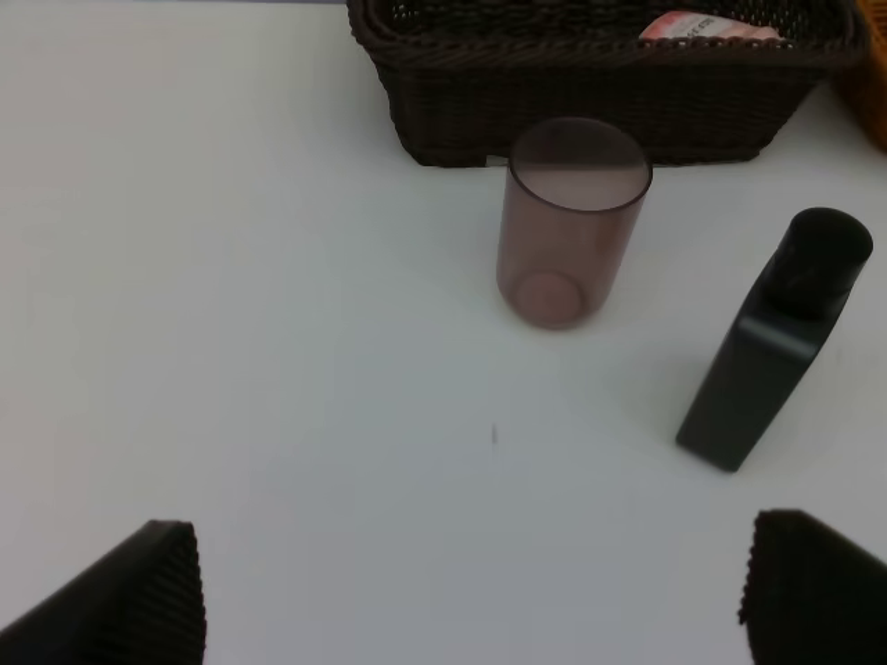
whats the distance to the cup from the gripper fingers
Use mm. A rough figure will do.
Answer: 275mm.
